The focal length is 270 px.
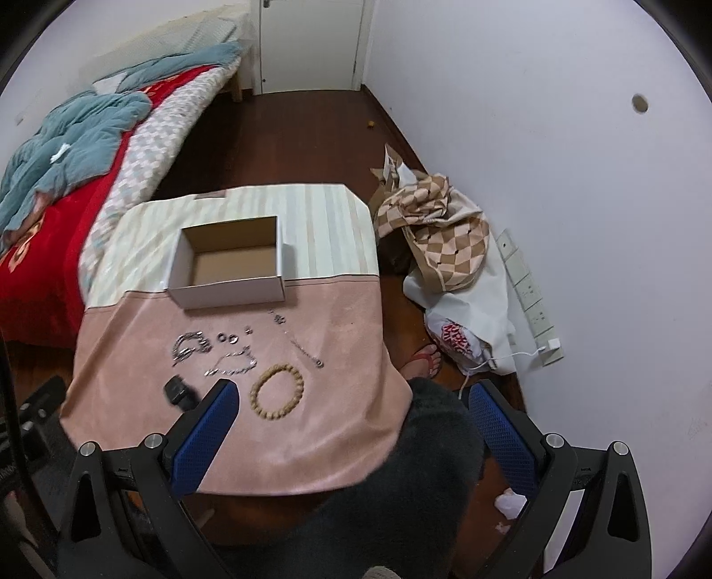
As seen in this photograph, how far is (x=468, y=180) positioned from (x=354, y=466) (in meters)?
1.02

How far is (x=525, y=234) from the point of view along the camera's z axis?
69.2cm

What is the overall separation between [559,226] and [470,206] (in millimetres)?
331

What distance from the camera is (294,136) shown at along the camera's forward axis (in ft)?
4.65

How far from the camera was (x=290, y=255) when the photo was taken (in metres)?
0.46

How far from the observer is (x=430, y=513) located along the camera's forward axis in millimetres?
229

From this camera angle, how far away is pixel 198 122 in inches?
57.95

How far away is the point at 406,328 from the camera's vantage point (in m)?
0.91

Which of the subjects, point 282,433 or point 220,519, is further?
point 220,519

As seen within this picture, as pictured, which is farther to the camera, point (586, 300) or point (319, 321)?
point (586, 300)

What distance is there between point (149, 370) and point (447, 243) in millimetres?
847

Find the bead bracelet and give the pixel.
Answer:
[277,391]

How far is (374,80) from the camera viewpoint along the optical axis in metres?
1.62

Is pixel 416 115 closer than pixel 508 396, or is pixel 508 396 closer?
pixel 508 396

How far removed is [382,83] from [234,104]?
118.8 cm

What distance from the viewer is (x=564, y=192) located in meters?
0.51

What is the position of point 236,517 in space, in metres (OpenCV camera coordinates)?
(-0.352, 0.643, 0.572)

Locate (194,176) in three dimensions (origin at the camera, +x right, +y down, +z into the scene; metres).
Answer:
(-0.851, -0.671, 1.170)
